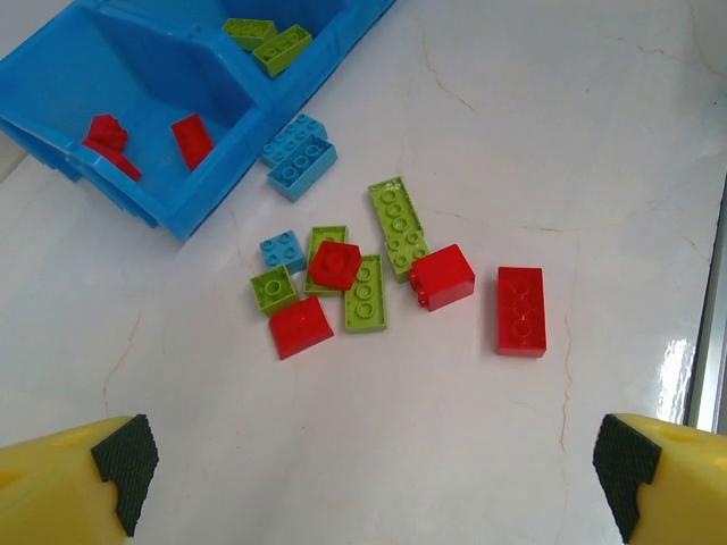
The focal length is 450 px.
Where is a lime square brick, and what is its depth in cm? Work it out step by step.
Position in the image: (274, 288)
Opposite edges: (257, 299), (293, 282)
Apparent span = √((293 - 257)² + (299 - 282)²) = 40 px
Physical span ≈ 3.2 cm
Distance = focal length × physical span / apparent span = 450 × 3.2 / 40 = 36.0 cm
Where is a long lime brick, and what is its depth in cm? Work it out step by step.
Position in the image: (365, 300)
Opposite edges: (344, 294), (384, 292)
Apparent span = √((384 - 344)² + (294 - 292)²) = 40 px
Physical span ≈ 3.2 cm
Distance = focal length × physical span / apparent span = 450 × 3.2 / 40 = 36.0 cm
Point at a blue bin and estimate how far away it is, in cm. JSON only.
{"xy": [150, 63], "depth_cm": 46.6}
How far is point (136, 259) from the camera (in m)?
0.430
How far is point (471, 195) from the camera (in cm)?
39.7
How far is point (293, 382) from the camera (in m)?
0.346
